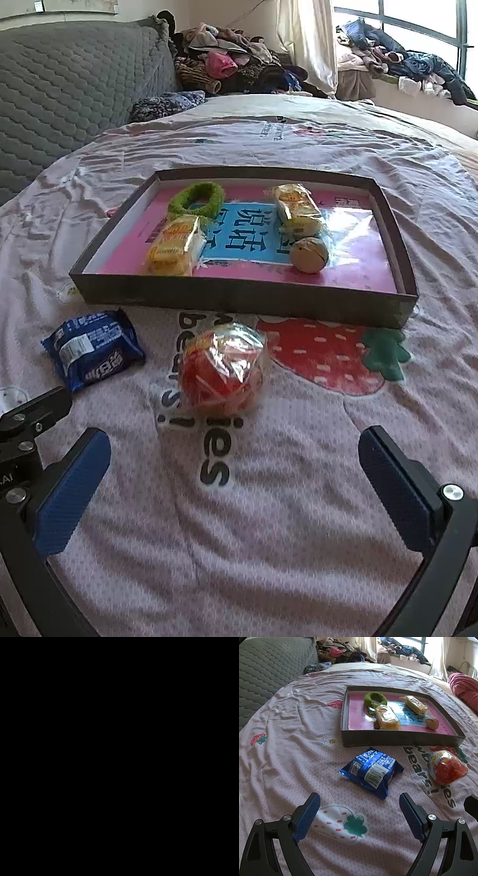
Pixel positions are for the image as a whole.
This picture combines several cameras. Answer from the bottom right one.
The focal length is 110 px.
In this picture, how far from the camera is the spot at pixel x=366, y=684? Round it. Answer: 39 cm
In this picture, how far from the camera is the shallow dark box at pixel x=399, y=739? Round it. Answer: 20 cm
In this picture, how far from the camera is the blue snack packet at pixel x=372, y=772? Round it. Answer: 14 cm
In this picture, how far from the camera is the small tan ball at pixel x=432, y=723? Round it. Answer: 22 cm
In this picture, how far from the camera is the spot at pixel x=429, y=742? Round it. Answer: 20 cm
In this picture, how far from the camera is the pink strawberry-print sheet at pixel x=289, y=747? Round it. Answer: 19 cm
